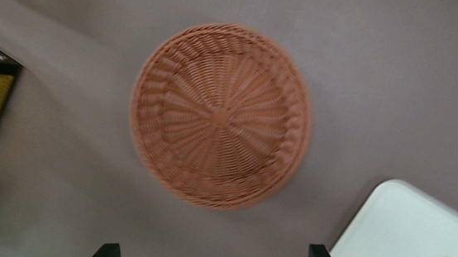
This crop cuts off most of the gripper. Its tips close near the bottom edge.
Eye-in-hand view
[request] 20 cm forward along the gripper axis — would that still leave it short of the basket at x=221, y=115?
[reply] Yep.
